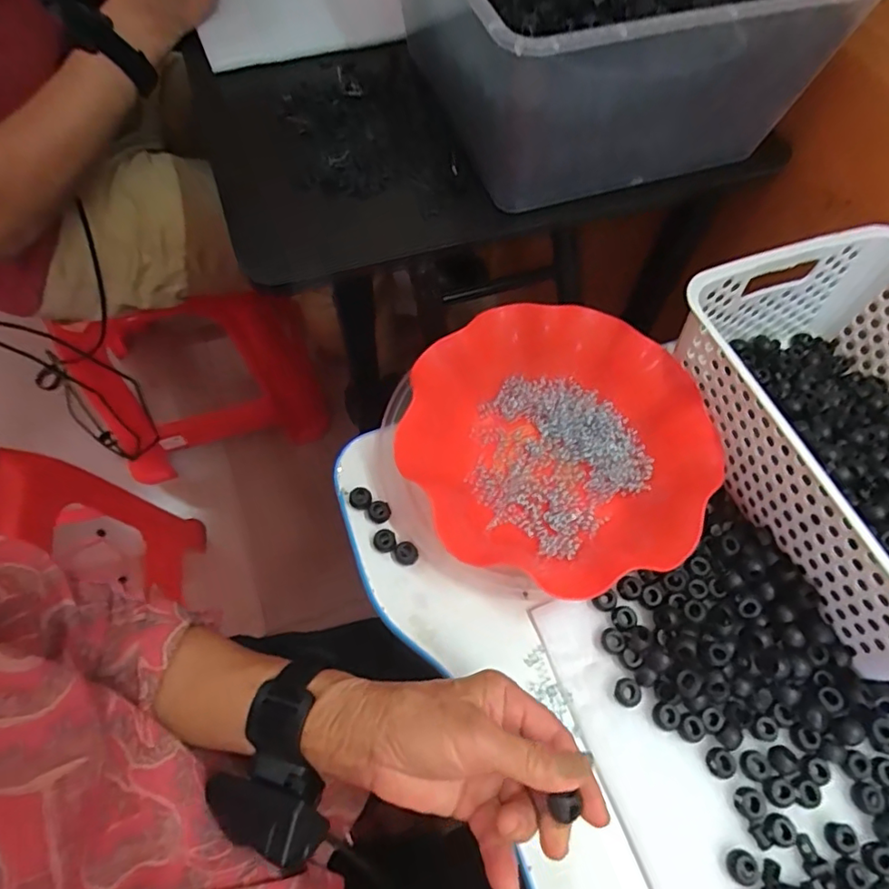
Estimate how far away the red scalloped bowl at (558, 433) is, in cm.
43.5
